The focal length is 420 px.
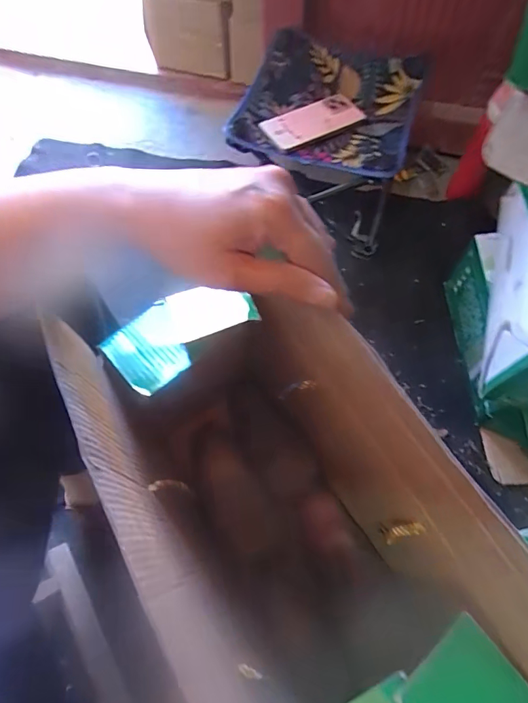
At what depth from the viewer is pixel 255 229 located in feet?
0.687

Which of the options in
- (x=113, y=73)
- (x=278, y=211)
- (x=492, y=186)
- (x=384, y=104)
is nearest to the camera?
(x=278, y=211)

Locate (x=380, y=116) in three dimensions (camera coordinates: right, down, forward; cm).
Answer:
(18.3, -37.0, 66.6)

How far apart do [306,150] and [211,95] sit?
1.385ft

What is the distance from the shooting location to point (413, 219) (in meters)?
0.795

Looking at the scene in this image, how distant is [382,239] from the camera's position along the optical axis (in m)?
0.790

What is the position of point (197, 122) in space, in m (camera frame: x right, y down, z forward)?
(-0.156, -0.538, 0.992)

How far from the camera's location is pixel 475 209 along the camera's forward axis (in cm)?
76.3

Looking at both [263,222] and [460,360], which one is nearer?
[263,222]

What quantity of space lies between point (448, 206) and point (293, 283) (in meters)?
0.694

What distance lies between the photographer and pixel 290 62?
68.4 centimetres

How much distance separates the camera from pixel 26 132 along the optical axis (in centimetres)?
111.5

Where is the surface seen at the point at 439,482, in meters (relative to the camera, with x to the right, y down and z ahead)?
(0.098, 0.073, 0.235)

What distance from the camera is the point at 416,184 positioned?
86.0 centimetres

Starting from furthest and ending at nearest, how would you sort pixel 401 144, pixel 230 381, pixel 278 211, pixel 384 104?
pixel 384 104
pixel 401 144
pixel 230 381
pixel 278 211

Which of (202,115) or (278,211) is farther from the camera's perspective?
(202,115)

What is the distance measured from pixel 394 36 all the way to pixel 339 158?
0.306 m

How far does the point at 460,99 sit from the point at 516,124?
1.930ft

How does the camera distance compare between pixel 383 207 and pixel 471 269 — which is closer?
pixel 471 269

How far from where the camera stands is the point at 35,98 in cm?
101.2

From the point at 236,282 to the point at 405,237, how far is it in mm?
656

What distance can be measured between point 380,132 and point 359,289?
257 mm

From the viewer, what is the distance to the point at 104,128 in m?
1.084
